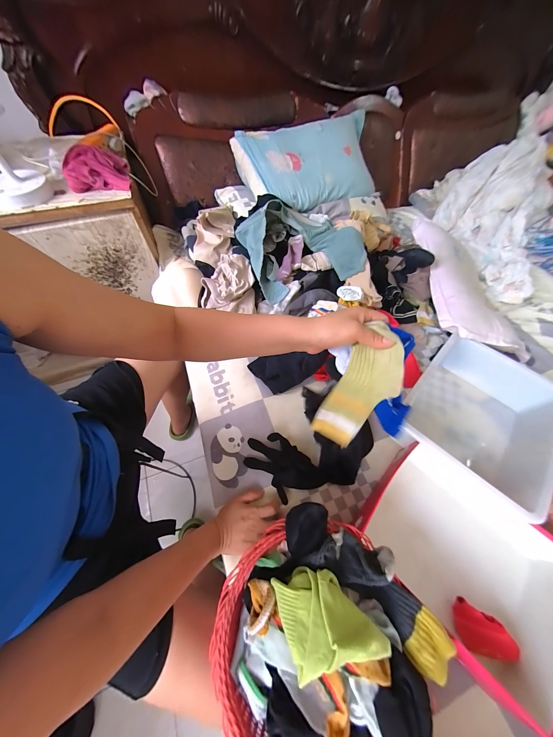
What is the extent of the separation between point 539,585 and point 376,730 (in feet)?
1.163

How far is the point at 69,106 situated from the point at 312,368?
1.127 metres

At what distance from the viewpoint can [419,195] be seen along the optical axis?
1.106 meters

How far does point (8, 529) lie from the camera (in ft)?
0.629

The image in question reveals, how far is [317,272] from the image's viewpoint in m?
0.673

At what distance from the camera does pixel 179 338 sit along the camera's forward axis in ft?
1.128

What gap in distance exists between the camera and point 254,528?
1.477 feet

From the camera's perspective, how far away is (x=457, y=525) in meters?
0.497

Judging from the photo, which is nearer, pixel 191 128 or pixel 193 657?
pixel 193 657

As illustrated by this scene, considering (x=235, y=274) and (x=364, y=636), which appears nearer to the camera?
(x=364, y=636)

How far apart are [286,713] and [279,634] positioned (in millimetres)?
74

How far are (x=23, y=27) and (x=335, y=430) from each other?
1226 millimetres

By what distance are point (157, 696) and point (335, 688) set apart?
26.9 cm

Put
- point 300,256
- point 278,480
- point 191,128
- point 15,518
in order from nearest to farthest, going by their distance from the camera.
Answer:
point 15,518 < point 278,480 < point 300,256 < point 191,128

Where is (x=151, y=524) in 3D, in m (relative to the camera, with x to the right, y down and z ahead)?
(-0.242, 0.304, 0.467)

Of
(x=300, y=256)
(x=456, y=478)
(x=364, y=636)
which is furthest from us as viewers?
(x=300, y=256)

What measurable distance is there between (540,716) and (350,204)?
1.188 meters

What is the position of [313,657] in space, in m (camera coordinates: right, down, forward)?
(0.042, 0.334, 0.277)

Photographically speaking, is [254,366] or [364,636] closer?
[364,636]

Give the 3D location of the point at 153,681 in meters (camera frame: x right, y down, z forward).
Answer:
(-0.179, 0.457, 0.351)

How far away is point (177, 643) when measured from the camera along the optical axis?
15.16 inches

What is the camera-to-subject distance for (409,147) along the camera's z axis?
105.5cm

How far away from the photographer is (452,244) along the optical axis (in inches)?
28.91
